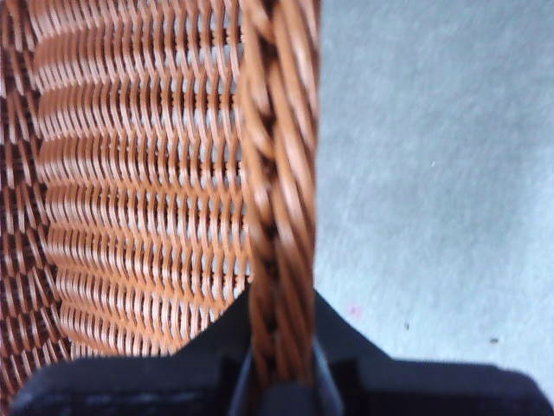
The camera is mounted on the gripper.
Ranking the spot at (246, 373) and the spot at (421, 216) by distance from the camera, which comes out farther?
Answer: spot at (421, 216)
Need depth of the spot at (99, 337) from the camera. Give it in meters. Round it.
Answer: 0.22
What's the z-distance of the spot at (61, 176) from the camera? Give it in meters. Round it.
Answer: 0.22
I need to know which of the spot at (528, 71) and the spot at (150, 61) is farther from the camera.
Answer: spot at (528, 71)
